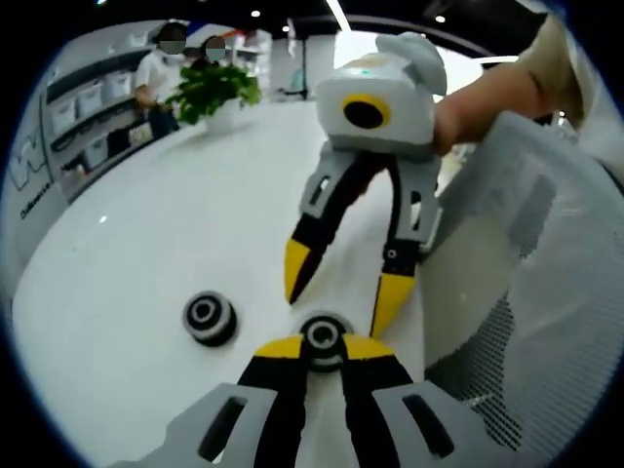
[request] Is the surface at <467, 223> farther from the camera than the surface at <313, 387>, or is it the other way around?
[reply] The surface at <467, 223>.
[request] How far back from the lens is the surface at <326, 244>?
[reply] 16.0 cm.
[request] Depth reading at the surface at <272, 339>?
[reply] 13.9 cm.
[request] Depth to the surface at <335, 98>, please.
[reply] 9.4 cm.
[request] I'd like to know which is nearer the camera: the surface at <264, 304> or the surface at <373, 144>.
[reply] The surface at <373, 144>.
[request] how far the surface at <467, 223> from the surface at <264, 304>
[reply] 21.9 cm.
